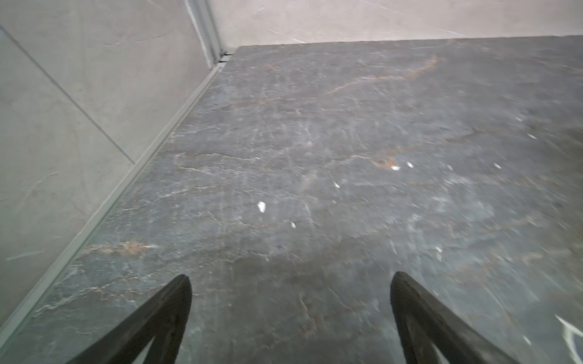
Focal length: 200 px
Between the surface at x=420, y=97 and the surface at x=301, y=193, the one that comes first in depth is the surface at x=301, y=193.
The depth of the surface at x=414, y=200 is seventeen centimetres.
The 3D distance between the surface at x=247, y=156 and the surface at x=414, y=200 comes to sixteen centimetres.
